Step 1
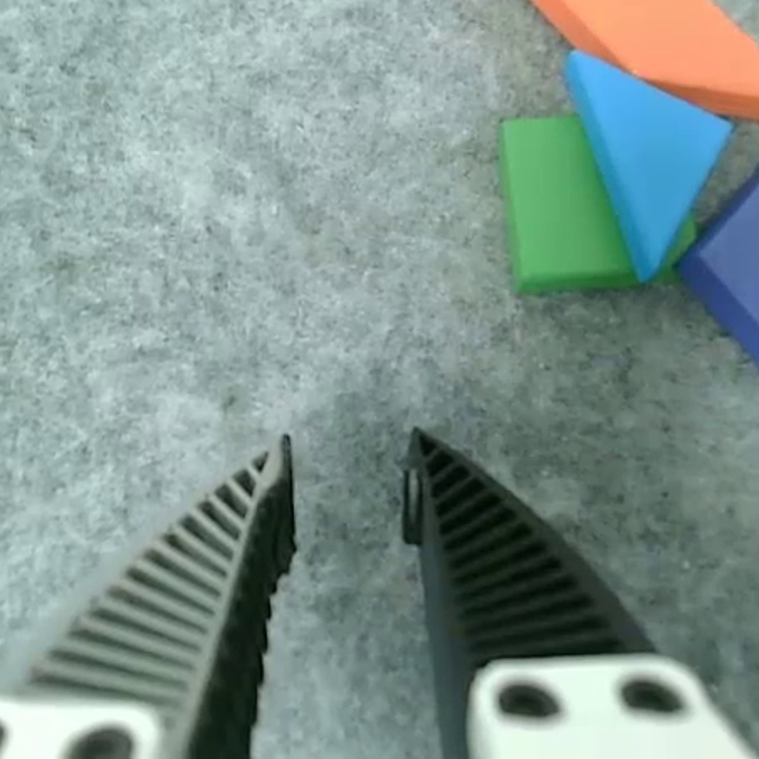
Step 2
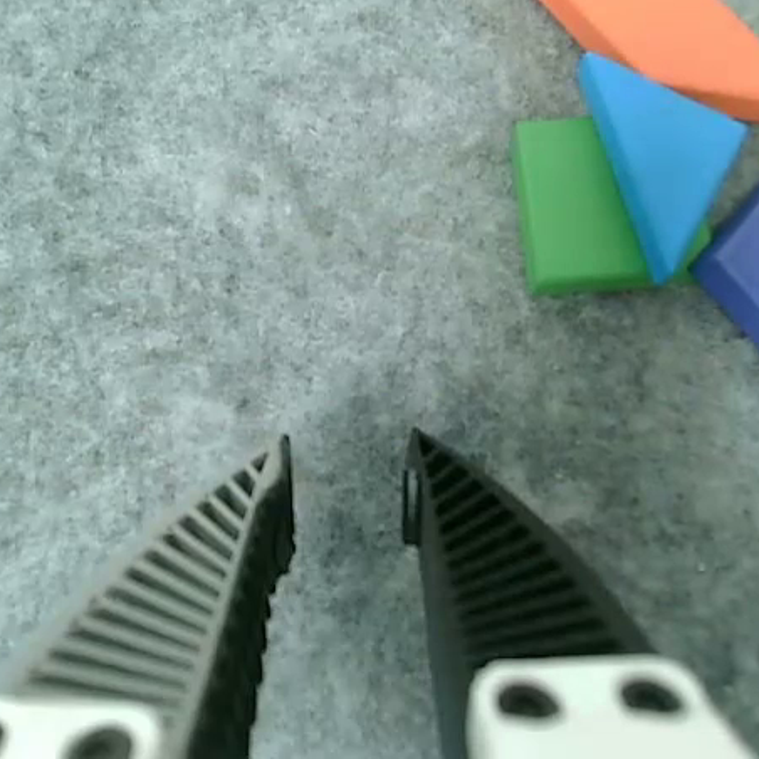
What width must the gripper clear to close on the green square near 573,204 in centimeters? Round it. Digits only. 2
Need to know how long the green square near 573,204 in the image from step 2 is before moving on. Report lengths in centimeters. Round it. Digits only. 3
